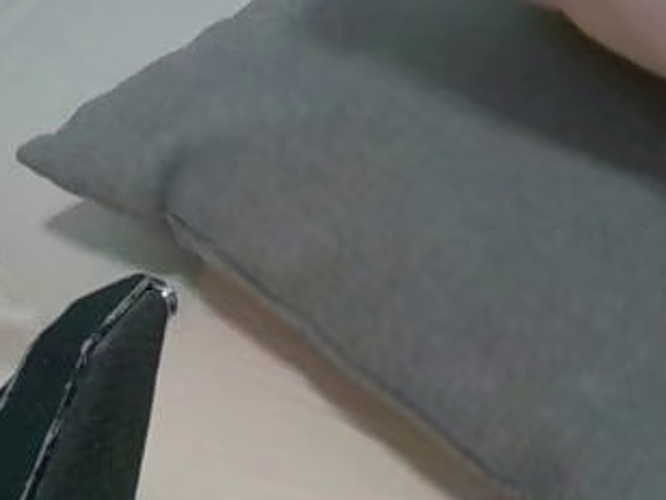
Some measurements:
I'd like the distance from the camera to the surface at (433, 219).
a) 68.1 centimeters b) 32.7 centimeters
b
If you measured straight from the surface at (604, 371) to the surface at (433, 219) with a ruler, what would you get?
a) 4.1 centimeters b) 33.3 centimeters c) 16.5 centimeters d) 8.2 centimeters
d
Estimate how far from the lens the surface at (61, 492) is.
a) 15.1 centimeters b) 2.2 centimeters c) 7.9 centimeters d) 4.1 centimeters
c
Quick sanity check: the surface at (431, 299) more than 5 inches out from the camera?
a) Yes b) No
a
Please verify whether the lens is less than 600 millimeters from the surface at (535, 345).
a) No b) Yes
b
